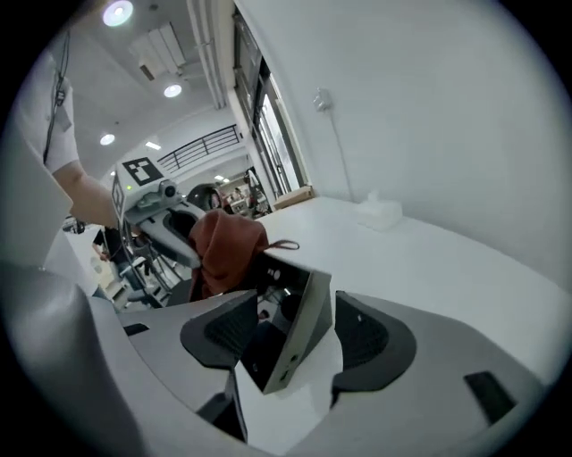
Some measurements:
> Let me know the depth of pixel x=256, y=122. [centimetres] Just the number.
271.7
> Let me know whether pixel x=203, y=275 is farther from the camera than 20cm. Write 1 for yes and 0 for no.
0
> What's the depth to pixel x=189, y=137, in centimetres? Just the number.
362.4
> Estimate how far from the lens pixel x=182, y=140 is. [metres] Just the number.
3.570
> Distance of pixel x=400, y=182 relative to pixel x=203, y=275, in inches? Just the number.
21.8
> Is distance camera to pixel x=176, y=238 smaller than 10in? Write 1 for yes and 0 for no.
1
